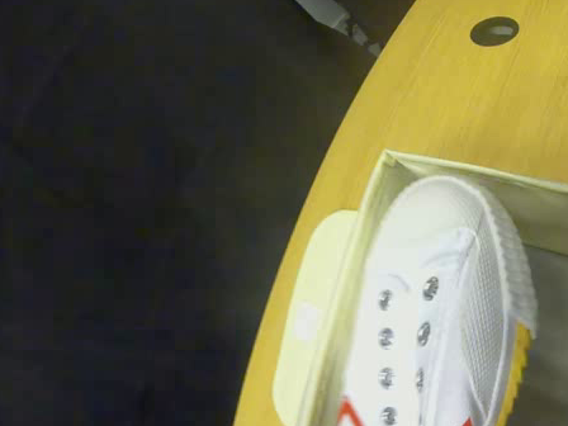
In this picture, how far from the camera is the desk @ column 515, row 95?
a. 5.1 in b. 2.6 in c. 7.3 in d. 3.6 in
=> c
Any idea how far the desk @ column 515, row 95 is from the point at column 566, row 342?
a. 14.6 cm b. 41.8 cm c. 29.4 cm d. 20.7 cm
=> a
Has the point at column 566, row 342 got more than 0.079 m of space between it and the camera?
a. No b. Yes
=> b
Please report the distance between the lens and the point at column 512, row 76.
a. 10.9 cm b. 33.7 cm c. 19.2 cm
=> c
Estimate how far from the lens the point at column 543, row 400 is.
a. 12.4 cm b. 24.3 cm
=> a
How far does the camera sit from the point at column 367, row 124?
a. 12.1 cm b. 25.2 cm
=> b
